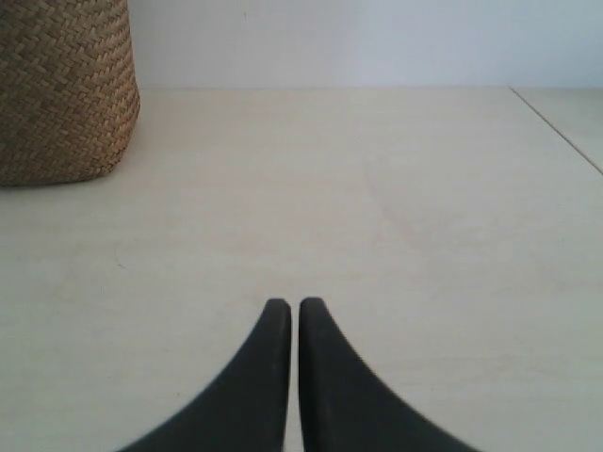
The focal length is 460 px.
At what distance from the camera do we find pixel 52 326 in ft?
1.066

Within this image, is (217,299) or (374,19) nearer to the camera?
(217,299)

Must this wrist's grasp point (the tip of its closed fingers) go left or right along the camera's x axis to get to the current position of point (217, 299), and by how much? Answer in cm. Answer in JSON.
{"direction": "left", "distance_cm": 6.1}

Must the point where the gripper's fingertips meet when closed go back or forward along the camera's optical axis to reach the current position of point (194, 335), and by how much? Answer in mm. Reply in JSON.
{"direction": "forward", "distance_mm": 201}

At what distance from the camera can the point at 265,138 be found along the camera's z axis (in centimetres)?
55.0

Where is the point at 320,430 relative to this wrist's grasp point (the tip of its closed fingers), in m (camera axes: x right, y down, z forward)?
(0.004, -0.001, -0.055)

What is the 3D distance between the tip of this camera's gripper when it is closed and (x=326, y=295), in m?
0.237

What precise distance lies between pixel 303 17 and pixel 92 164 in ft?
1.078

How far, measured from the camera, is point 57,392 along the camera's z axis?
0.937 feet

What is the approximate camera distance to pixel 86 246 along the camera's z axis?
39.1 centimetres

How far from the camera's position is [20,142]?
42.0 centimetres

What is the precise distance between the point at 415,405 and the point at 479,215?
21.6 cm

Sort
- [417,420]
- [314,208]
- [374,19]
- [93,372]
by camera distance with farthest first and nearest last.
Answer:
[374,19]
[314,208]
[93,372]
[417,420]

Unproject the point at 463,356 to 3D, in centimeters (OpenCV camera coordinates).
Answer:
(11.0, 10.0, 31.3)

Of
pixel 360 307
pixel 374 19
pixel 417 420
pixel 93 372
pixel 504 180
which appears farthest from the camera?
pixel 374 19

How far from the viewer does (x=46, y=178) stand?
45.0 cm

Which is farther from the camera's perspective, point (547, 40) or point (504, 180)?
point (547, 40)

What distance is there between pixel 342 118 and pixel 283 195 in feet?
0.618

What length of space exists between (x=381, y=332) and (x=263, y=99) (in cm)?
40.7

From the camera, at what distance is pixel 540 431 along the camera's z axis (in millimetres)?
272

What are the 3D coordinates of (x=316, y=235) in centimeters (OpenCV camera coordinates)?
(1.5, 2.6, 41.0)

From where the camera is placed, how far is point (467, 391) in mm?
293

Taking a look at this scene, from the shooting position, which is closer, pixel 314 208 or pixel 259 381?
pixel 259 381

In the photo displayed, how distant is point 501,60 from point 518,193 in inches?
11.06

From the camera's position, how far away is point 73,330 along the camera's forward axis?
0.323m

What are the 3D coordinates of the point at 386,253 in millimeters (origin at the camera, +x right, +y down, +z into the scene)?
(74, 40, 393)

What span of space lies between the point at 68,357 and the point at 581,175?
0.509 metres
